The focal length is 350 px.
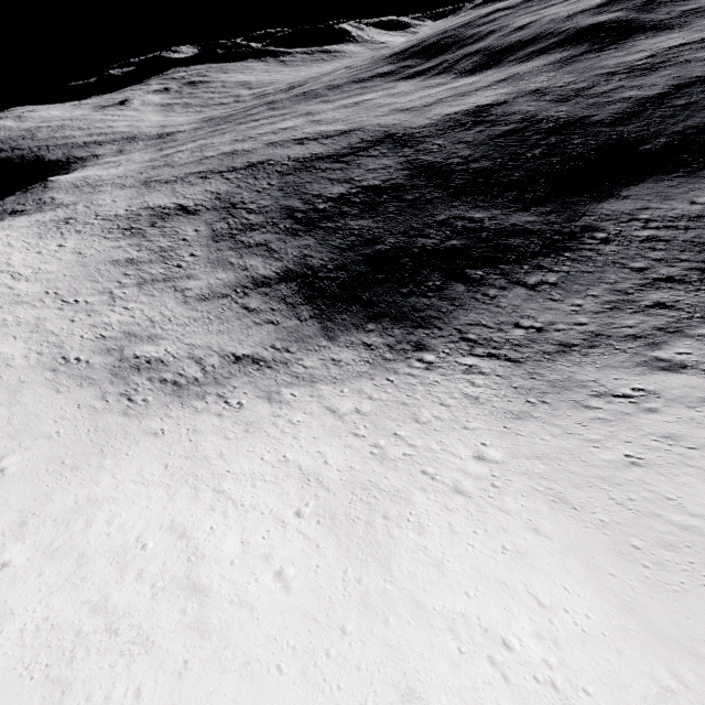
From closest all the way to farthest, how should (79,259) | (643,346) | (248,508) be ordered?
1. (248,508)
2. (643,346)
3. (79,259)

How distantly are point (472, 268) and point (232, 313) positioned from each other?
27138 mm

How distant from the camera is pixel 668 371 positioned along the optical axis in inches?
899

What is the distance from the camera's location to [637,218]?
36219 millimetres

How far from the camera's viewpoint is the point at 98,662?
40.3 feet

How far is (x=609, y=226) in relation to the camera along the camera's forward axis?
36875 mm

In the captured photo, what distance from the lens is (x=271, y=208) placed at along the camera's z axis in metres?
57.6

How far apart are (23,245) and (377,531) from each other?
207ft

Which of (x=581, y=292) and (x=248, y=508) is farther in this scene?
(x=581, y=292)

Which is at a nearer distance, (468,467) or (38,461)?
(468,467)

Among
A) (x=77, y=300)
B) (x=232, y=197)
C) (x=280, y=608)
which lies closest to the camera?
(x=280, y=608)

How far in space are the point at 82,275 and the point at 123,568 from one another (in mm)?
41671

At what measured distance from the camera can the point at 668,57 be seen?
59531 mm

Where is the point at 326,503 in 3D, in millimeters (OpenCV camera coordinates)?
(-1396, 8171, 19016)

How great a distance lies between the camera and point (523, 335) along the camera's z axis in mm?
30297

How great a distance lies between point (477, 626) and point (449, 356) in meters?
21.5

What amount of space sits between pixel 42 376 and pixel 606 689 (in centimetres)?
4045

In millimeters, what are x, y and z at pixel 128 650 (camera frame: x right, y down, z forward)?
(-8004, 10639, 12586)

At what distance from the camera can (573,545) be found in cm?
1488

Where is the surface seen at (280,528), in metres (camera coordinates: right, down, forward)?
(-3.62, 8.82, 17.70)

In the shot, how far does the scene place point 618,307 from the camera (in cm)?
2888

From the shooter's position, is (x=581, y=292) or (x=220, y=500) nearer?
(x=220, y=500)

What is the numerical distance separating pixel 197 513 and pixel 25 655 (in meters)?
7.67
